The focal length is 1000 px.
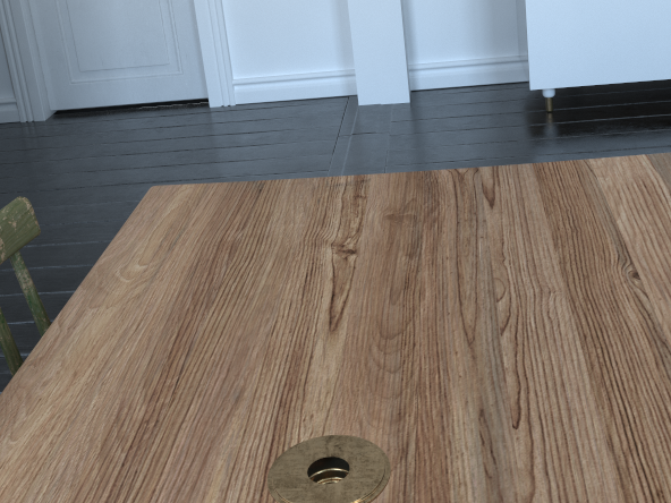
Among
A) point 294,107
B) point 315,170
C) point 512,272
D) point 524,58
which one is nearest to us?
point 512,272

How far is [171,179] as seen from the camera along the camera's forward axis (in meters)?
3.72

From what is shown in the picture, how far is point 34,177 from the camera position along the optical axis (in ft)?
12.9

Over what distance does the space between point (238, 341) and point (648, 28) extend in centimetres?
305

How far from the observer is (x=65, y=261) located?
3139 mm

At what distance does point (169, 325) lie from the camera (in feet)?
3.75

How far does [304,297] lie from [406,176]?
39 centimetres

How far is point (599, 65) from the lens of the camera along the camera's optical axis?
3.78 m

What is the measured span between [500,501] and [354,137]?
3.16 metres

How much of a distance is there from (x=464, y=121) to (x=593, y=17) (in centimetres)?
64

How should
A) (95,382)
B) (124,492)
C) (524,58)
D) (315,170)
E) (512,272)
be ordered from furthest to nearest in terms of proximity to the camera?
(524,58) > (315,170) > (512,272) > (95,382) > (124,492)

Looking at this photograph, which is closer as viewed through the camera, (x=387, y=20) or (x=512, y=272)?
(x=512, y=272)

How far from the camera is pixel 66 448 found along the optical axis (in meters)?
0.95

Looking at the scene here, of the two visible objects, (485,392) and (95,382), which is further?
(95,382)

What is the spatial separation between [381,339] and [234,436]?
0.68ft

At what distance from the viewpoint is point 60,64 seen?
15.2ft

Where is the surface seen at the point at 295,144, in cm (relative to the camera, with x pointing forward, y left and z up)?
(394, 16, 42)

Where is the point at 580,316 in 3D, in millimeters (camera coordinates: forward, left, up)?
(1067, -258, -67)

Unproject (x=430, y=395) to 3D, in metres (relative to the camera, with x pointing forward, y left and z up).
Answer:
(0.97, -0.09, -0.13)

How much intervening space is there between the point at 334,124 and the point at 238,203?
8.88 feet

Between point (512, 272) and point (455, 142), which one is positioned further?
point (455, 142)

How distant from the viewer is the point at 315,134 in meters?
4.03

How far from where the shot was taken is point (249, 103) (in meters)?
4.54
